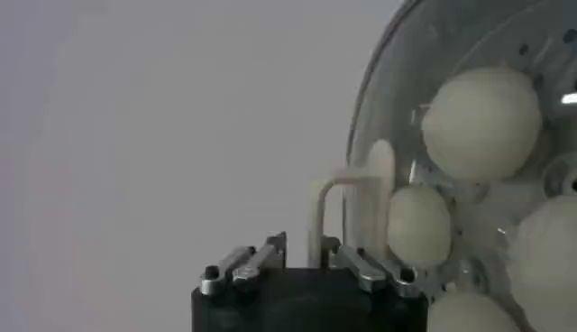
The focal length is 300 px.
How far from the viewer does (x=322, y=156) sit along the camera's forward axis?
0.51 m

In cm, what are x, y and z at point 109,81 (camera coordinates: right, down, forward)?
(-26.7, -12.8, 44.6)

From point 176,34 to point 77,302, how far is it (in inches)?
18.69

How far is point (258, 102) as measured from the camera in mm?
472

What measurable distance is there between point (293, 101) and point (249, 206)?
18.9cm

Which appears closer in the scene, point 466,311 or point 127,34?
point 466,311

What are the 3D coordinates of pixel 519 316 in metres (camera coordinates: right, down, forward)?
(0.148, 0.095, 0.187)

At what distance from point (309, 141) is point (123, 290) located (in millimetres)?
405

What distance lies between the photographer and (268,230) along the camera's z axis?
51.4 centimetres

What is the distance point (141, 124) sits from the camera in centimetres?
45.9

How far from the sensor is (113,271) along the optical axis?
0.50m

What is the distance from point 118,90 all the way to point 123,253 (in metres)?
0.27

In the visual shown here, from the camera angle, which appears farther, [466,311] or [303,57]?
[303,57]

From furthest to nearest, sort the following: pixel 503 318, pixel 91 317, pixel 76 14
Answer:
pixel 91 317, pixel 76 14, pixel 503 318

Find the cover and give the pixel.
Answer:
(397, 135)

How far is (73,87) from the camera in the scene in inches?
17.47

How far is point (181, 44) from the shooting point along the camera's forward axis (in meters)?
0.45

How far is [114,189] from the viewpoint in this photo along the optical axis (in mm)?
473
